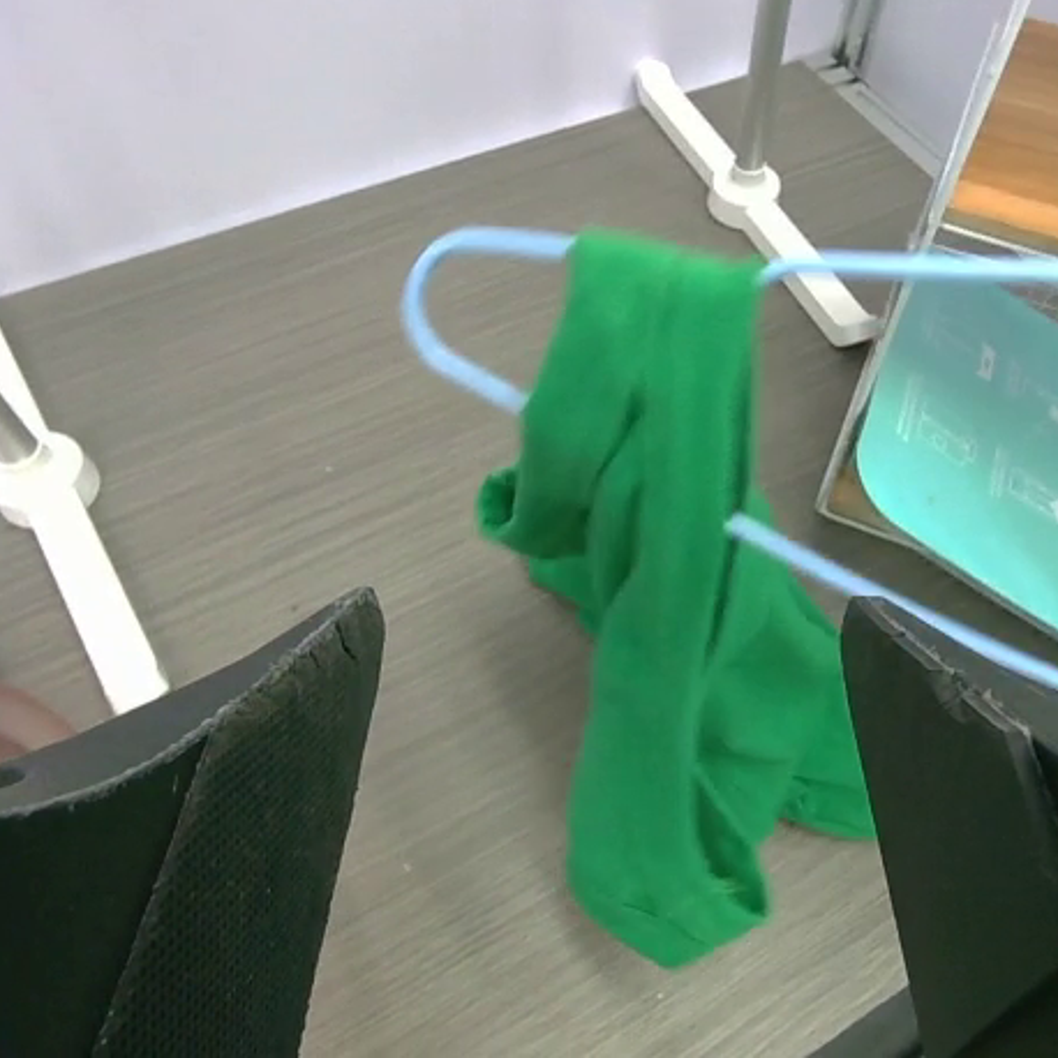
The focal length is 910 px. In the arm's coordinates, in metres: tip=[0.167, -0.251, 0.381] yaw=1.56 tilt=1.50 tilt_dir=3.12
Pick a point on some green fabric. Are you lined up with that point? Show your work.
Green fabric: at (719, 724)
Spot straight below the gripper: (588, 975)
Offset right in the picture ≈ 0.054 m
Offset up in the picture ≈ 0.082 m
Picture right, in the arm's axes = (cos(yaw), sin(yaw)) = (cos(1.56), sin(1.56)) = (0.011, 1.000)
Picture up, in the arm's axes = (-sin(yaw), cos(yaw)) = (-1.000, 0.011)
Move = offset right · picture right + offset up · picture up = 0.054 · (0.011, 1.000) + 0.082 · (-1.000, 0.011) = (-0.081, 0.055) m
New position = tip + move = (0.167, -0.251) + (-0.081, 0.055) = (0.086, -0.196) m
Distance to move = √((-0.081)² + 0.055²) = 0.098 m
Lined up (within 0.02 m)? 0.098 ≥ 0.02, so no
